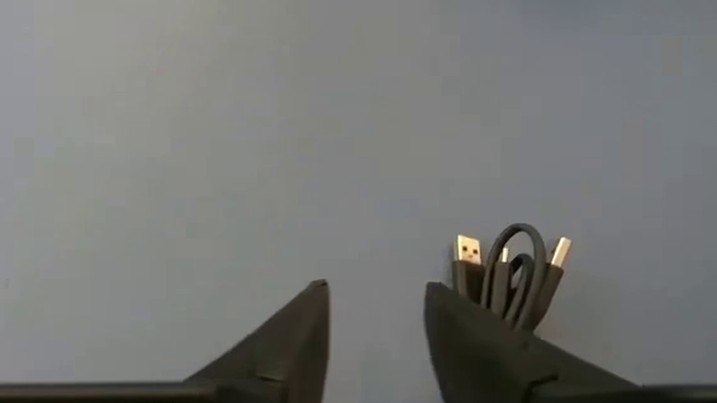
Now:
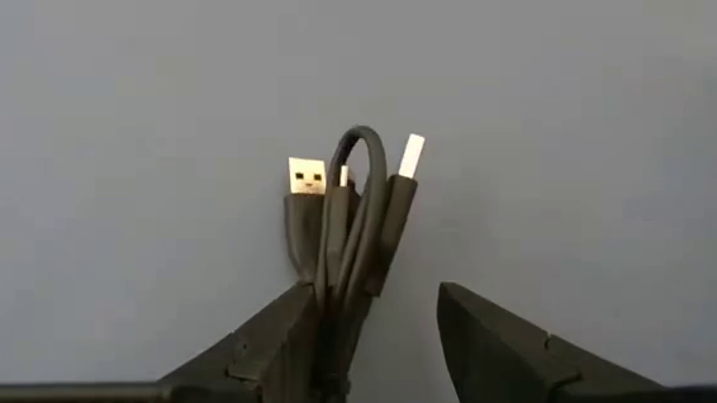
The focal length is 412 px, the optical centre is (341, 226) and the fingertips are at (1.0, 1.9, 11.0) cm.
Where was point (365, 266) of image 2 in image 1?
[525, 325]
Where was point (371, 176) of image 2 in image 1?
[535, 258]
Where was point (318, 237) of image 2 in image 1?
[479, 296]
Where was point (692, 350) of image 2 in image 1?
out of view
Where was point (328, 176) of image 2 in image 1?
[490, 253]
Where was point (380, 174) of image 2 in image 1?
[541, 257]
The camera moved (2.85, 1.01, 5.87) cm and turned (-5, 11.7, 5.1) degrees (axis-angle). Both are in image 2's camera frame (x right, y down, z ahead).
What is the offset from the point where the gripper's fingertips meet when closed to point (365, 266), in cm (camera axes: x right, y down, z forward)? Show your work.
In image 1: (525, 325)
Lens distortion: small
With the camera's turn undone = (525, 325) rotated by (5, -11.7, -5.1) degrees = (435, 271)
Disparity in x = 435 - 365 = 70 px
Pixels from centre = 435 - 341 = 94 px
Depth = (focal length * move right - pixels from centre * move ahead) / disparity = (412 * 2.85 - 94 * 5.87) / 70 = (1174.2 - 551.78) / 70 = 622.42 / 70 = 8.9 cm
Right of the camera = (x - centre x) * depth / focal length = (365 - 341) * 8.9 / 412 = 0.5 cm
Down from the camera = (y - centre y) * depth / focal length = (266 - 226) * 8.9 / 412 = 0.9 cm
Offset = (right, down, depth) - fingertips = (0.5, 0.9, 8.9) - (1.0, 1.9, 11.0) = (-0.5, -1.0, -2.1) cm
Would closing now pinch that exact spot? maybe
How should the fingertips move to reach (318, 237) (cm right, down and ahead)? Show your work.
In image 1: (479, 296)
Lens distortion: small
With the camera's turn undone = (479, 296) rotated by (5, -11.7, -5.1) degrees = (393, 249)
Disparity in x = 393 - 318 = 75 px
Pixels from centre = 393 - 341 = 52 px
Depth = (focal length * move right - pixels from centre * move ahead) / disparity = (412 * 2.85 - 52 * 5.87) / 75 = (1174.2 - 305.24) / 75 = 868.96 / 75 = 11.6 cm
Right of the camera = (x - centre x) * depth / focal length = (318 - 341) * 11.6 / 412 = -0.6 cm
Down from the camera = (y - centre y) * depth / focal length = (237 - 226) * 11.6 / 412 = 0.3 cm
Offset = (right, down, depth) - fingertips = (-0.6, 0.3, 11.6) - (1.0, 1.9, 11.0) = (-1.6, -1.6, 0.6) cm
Would closing now pinch that exact spot? maybe
